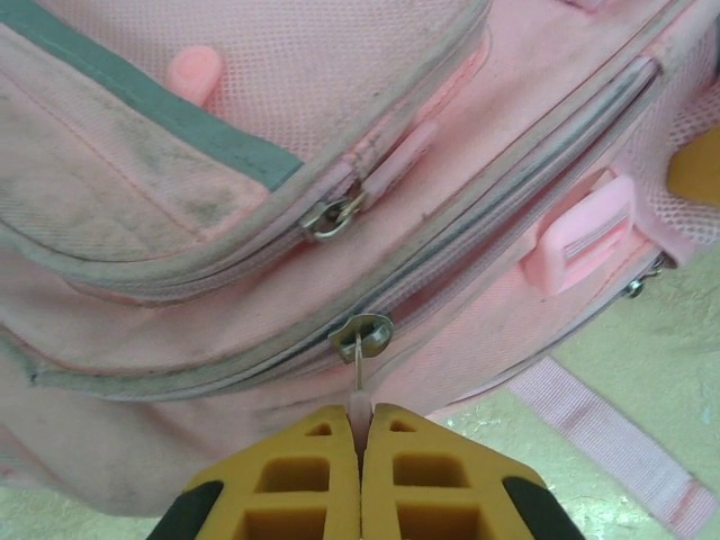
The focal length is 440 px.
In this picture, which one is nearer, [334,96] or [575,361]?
[334,96]

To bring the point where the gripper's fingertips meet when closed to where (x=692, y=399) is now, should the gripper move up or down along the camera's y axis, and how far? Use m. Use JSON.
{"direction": "down", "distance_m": 0.029}

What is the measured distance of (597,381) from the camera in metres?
0.210

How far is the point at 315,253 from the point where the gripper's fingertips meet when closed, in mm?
43

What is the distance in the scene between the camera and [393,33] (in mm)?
112

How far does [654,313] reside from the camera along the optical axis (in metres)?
0.212

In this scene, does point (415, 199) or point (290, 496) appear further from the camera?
point (415, 199)

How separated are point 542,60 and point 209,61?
9.0cm

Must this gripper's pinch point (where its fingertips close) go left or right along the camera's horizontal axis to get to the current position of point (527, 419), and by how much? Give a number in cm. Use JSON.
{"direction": "right", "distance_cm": 8.2}

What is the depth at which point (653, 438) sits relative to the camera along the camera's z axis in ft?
0.677

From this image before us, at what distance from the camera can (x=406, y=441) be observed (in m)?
0.075

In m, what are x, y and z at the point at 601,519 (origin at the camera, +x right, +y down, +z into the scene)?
(0.116, 0.119, 0.204)

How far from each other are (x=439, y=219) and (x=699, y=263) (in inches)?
7.15

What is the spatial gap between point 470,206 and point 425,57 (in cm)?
3.9

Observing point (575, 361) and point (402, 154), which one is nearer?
point (402, 154)

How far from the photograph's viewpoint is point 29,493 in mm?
218

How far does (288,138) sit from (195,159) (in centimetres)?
2.3

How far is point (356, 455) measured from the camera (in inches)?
2.84

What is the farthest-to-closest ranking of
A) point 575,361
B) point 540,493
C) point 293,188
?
1. point 575,361
2. point 293,188
3. point 540,493

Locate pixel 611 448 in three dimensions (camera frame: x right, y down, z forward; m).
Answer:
(0.122, 0.086, 0.207)

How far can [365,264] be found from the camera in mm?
109

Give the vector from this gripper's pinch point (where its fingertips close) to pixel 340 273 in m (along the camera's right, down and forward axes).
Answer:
(-0.005, -0.033, 0.015)

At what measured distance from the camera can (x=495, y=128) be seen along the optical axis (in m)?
0.112

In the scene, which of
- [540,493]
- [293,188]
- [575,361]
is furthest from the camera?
[575,361]

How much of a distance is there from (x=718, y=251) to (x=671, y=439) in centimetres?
9.4

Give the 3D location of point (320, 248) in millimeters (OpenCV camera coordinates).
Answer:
(-9, -5, 112)

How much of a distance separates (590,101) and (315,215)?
0.259ft
